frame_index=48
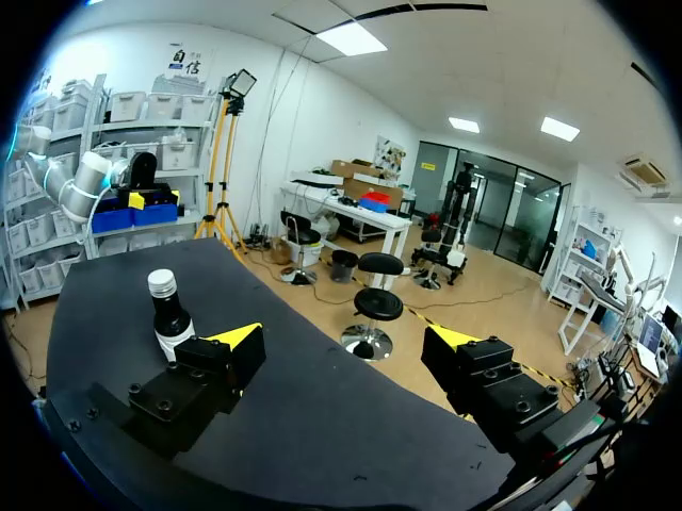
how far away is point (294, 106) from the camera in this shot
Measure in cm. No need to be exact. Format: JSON {"answer_cm": 245}
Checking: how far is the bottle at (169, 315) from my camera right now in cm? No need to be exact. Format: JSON {"answer_cm": 23}
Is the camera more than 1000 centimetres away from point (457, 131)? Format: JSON {"answer": false}
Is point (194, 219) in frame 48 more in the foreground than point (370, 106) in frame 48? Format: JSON {"answer": true}
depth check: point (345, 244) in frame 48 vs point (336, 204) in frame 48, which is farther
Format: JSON {"answer": "point (345, 244) in frame 48"}
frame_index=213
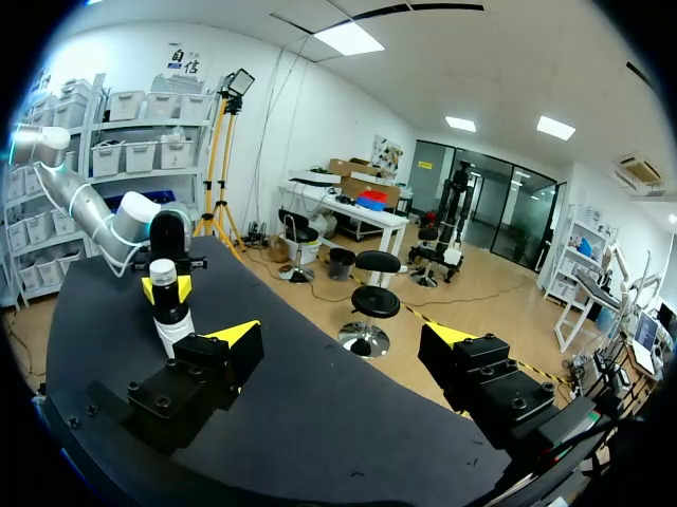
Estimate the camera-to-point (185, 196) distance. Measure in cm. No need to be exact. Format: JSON {"answer_cm": 185}
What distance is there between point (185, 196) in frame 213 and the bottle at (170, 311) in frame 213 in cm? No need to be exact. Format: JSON {"answer_cm": 223}
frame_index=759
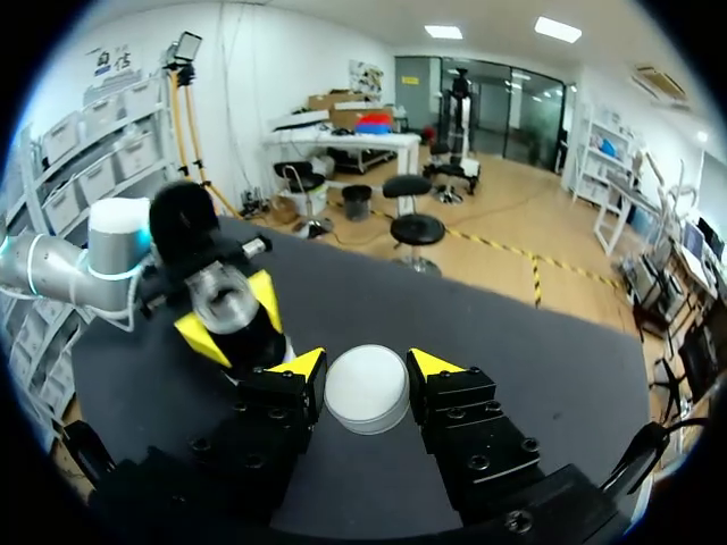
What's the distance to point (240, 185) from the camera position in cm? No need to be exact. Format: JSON {"answer_cm": 222}
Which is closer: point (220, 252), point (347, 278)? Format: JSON {"answer": "point (220, 252)"}
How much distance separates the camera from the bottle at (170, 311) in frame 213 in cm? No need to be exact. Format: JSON {"answer_cm": 23}
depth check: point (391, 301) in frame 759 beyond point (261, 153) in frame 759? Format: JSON {"answer": false}
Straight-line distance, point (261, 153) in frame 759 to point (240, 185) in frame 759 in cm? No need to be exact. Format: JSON {"answer_cm": 46}
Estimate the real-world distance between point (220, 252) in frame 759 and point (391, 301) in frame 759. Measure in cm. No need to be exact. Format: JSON {"answer_cm": 25}
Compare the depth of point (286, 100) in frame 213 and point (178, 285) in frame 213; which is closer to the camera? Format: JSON {"answer": "point (178, 285) in frame 213"}
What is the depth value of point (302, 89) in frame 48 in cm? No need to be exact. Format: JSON {"answer_cm": 240}
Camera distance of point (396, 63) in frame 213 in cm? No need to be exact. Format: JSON {"answer_cm": 205}
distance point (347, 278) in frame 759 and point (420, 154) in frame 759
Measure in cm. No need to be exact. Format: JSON {"answer_cm": 422}
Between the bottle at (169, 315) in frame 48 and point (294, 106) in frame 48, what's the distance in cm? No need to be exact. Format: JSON {"answer_cm": 300}
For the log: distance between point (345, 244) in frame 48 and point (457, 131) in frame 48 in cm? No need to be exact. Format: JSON {"answer_cm": 384}
